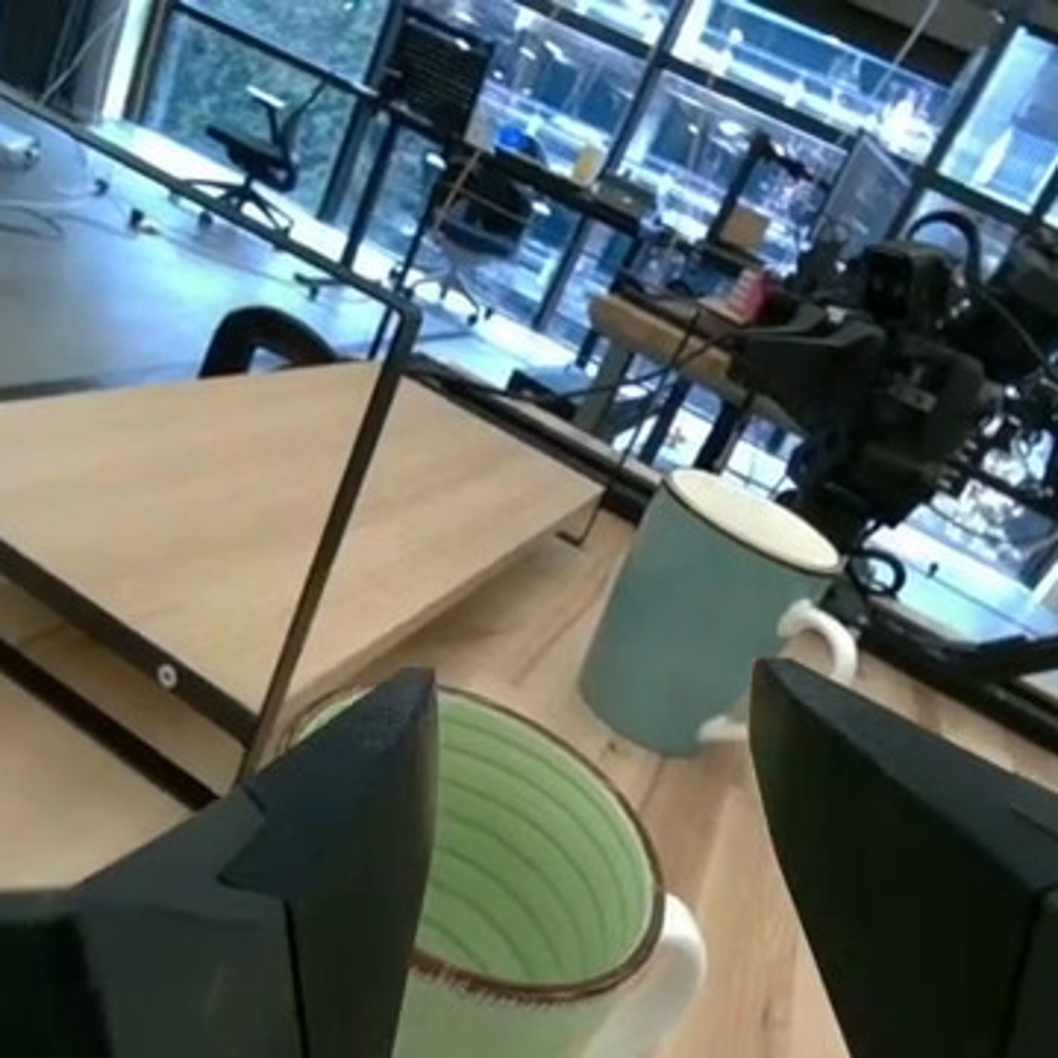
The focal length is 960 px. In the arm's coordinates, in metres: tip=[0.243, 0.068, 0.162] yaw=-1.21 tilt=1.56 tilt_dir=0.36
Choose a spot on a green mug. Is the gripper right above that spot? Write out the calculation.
Green mug: pixel (556, 1000)
Spot straight below the gripper: below the picture
Gap right in the picture ≈ 0.034 m
Gap up in the picture ≈ 0.035 m
Picture right, in the arm's axes = (cos(yaw), sin(yaw)) = (cos(-1.21), sin(-1.21)) = (0.353, -0.936)
Picture up, in the arm's axes = (-sin(yaw), cos(yaw)) = (0.936, 0.353)
Move = gap right * picture right + gap up * picture up = 0.034 * (0.353, -0.936) + 0.035 * (0.936, 0.353) = (0.045, -0.019) m
New position = tip + move = (0.243, 0.068) + (0.045, -0.019) = (0.288, 0.049) m
Distance to move = sqrt(0.045^2 + (-0.019)^2) = 0.049 m
Lined up (within 0.02 m)? 0.049 >= 0.02, so no
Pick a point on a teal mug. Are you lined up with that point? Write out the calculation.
Teal mug: pixel (733, 568)
Spot straight below the gripper: below the picture
Gap right in the picture ≈ 0.127 m
Gap up in the picture ≈ 0.300 m
Picture right, in the arm's axes = (cos(yaw), sin(yaw)) = (cos(-1.21), sin(-1.21)) = (0.353, -0.936)
Picture up, in the arm's axes = (-sin(yaw), cos(yaw)) = (0.936, 0.353)
Move = gap right * picture right + gap up * picture up = 0.127 * (0.353, -0.936) + 0.300 * (0.936, 0.353) = (0.326, -0.013) m
New position = tip + move = (0.243, 0.068) + (0.326, -0.013) = (0.569, 0.055) m
Distance to move = sqrt(0.326^2 + (-0.013)^2) = 0.326 m
Lined up (within 0.02 m)? 0.326 >= 0.02, so no
